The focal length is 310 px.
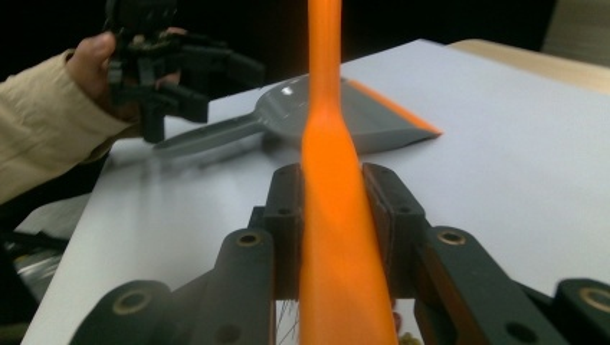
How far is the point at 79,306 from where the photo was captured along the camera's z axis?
0.206m

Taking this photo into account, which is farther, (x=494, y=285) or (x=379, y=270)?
(x=379, y=270)

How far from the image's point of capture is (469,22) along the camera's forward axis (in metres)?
0.930

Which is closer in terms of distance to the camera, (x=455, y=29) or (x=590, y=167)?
(x=590, y=167)

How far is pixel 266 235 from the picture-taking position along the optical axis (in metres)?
0.073

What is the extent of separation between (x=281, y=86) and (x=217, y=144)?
127mm

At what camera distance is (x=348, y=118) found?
34.3 cm

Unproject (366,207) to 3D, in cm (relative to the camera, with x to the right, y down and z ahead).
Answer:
(1.8, 1.0, 9.0)

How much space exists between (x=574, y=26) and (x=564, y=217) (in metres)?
1.446

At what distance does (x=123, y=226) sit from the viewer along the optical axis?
268 mm

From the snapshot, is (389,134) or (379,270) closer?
(379,270)

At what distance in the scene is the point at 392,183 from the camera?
0.302 ft

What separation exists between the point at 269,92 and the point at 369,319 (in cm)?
32.6

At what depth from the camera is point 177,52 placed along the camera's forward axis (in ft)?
0.956

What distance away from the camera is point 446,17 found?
903 millimetres

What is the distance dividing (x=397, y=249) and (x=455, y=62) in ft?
1.378

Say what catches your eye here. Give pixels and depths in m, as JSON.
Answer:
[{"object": "orange brush handle", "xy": [331, 216], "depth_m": 0.086}]

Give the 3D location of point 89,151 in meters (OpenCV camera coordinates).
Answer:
(-0.218, -0.021, 0.316)
